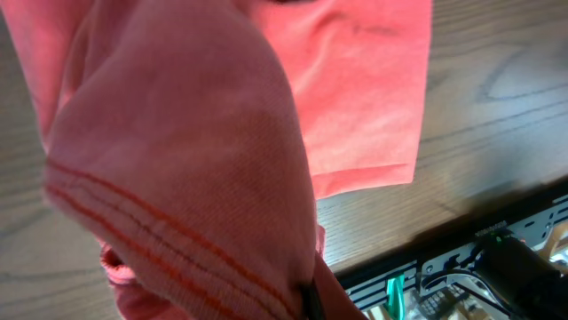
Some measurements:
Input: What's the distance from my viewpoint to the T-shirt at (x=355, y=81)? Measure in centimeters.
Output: 21.4 centimeters
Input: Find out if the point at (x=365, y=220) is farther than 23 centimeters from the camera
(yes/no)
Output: yes
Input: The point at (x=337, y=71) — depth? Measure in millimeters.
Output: 209 millimeters
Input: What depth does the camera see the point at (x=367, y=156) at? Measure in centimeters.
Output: 24.8 centimeters
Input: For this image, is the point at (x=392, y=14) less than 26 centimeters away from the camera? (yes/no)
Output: yes
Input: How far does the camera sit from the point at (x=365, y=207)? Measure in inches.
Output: 11.7 inches
